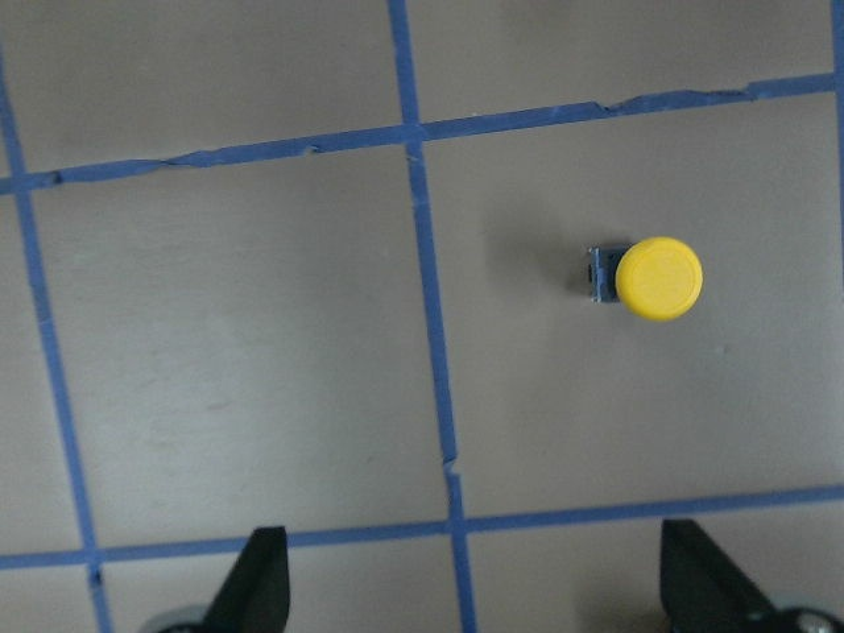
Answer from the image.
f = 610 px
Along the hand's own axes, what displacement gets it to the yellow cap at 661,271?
9.6 centimeters to the right; 6.5 centimeters up; 13.0 centimeters forward.
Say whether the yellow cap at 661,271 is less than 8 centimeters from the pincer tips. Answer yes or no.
No.
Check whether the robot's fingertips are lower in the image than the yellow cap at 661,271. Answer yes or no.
Yes.
